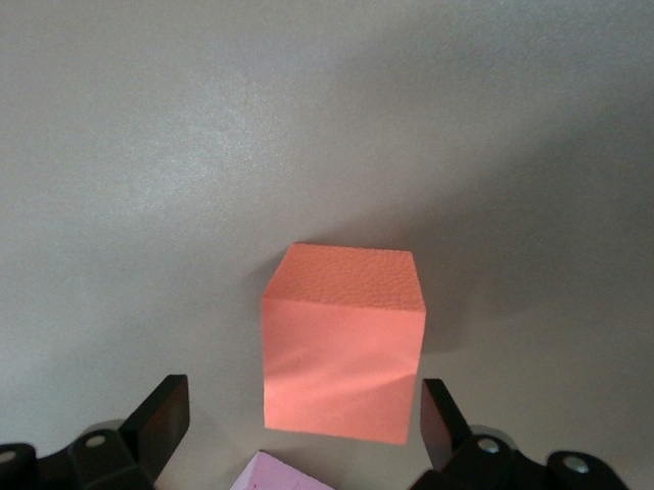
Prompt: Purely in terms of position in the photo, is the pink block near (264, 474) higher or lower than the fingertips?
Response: lower

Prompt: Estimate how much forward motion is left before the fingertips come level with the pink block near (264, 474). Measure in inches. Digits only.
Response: 2.6

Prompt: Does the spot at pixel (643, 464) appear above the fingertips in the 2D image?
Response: no

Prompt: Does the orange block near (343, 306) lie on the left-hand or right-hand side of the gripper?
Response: right

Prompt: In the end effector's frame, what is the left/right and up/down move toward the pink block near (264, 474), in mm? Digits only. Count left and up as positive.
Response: (+30, -79)

